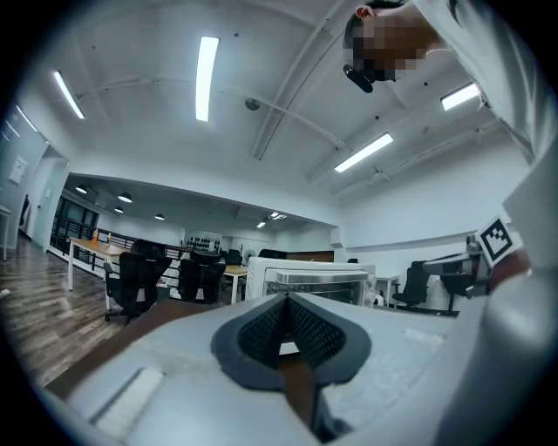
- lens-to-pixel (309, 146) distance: 2.66 m
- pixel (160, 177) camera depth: 2.02 m
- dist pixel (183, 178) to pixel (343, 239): 4.41 m
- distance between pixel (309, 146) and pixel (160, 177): 3.20 m
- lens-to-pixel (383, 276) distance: 2.34 m
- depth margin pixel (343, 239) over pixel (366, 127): 1.86 m
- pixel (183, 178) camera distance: 2.24 m
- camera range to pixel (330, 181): 3.66 m
